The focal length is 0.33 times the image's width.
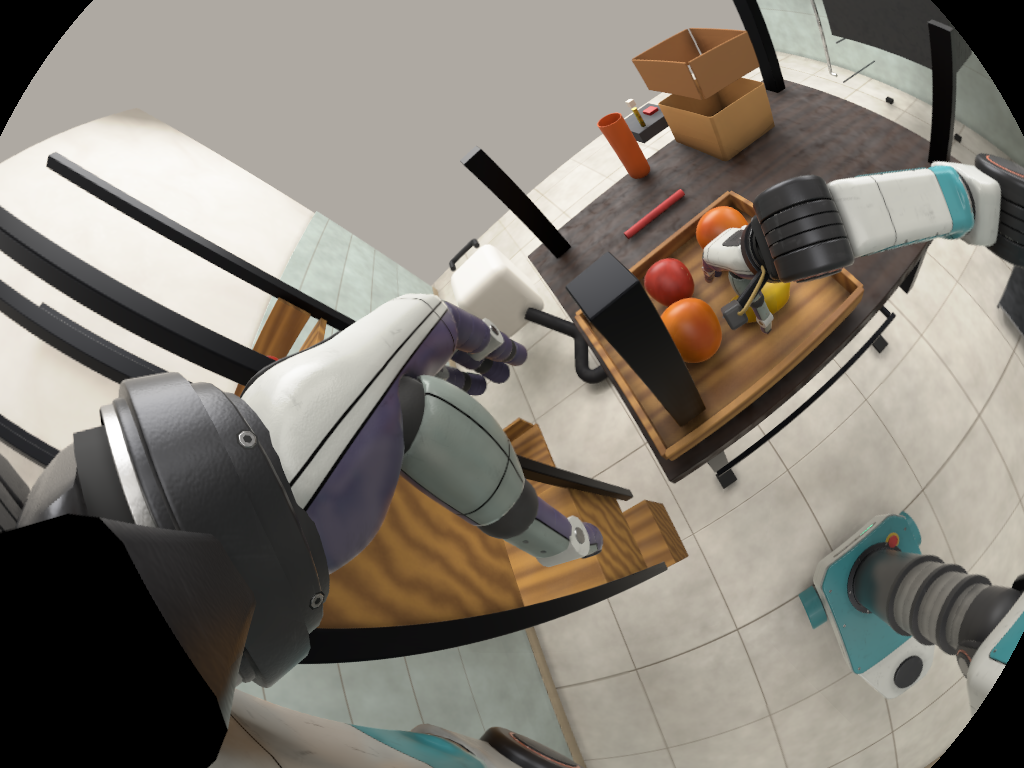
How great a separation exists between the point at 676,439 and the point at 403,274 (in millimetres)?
2480

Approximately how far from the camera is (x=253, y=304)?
1.133 metres

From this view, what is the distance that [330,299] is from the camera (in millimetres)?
1562

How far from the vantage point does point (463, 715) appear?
0.710 meters

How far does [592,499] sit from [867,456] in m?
1.068

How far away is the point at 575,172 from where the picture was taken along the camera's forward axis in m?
2.224

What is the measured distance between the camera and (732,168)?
505 millimetres

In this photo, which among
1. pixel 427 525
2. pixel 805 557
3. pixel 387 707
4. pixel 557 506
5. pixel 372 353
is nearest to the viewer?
pixel 372 353

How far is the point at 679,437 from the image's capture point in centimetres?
41.1

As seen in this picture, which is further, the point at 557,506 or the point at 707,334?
the point at 557,506

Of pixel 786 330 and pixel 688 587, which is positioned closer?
pixel 786 330

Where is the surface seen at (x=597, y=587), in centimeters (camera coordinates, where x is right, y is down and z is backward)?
(9.1, 21.6, -31.2)

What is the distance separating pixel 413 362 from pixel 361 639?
14.2 centimetres

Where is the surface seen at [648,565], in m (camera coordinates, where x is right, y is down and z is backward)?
(0.306, 0.407, -0.652)

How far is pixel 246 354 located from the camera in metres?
0.169

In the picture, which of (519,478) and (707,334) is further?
(707,334)

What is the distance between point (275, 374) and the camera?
6.0cm

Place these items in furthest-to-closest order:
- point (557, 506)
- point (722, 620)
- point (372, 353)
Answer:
point (722, 620) → point (557, 506) → point (372, 353)

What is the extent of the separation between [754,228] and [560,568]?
1.467 ft

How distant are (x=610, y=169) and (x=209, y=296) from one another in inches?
95.53

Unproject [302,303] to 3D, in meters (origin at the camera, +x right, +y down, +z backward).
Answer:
(-0.476, -0.183, -0.665)

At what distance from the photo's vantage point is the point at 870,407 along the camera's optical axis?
2.319 ft

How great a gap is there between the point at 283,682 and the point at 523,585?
2.297ft
